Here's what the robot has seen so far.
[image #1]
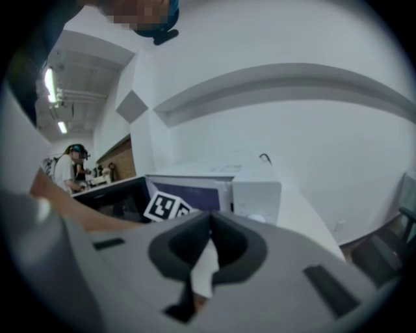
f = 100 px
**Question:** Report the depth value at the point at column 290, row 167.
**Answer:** I'd estimate 50.1 cm.

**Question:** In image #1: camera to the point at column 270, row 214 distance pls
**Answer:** The camera is 14.0 cm from the point at column 270, row 214.

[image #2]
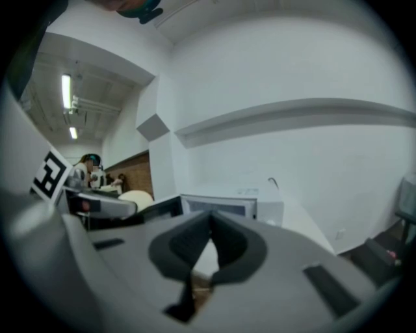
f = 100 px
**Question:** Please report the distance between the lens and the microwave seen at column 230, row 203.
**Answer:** Estimated at 33.3 cm.

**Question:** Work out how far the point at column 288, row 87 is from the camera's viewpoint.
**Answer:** I'd estimate 42.9 cm.

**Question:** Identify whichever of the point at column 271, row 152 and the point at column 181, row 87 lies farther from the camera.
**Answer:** the point at column 181, row 87

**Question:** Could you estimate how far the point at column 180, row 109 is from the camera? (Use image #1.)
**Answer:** Roughly 75.5 cm.

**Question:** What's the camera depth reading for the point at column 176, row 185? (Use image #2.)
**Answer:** About 84.1 cm.

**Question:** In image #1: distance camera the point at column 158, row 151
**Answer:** 75.0 cm.

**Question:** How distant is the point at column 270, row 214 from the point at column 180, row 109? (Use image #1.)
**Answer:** Around 89.9 cm.

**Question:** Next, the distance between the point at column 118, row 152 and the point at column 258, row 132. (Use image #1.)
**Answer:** approx 235.2 cm

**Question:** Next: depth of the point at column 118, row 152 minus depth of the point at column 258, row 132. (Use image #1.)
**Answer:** Close to 99.6 cm.

